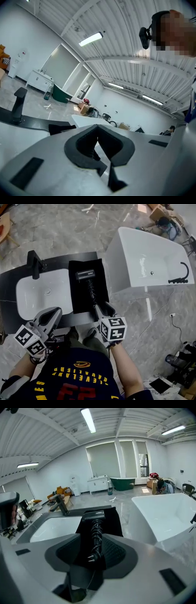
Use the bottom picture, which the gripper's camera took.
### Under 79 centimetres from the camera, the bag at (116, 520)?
yes

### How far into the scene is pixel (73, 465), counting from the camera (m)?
2.862 metres or so.

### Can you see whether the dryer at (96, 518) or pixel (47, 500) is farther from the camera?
Probably pixel (47, 500).

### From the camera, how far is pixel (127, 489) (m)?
That's 2.856 metres.

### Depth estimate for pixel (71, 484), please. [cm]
322.2 centimetres from the camera.

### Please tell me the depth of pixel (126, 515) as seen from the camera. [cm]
Around 142.0 centimetres.

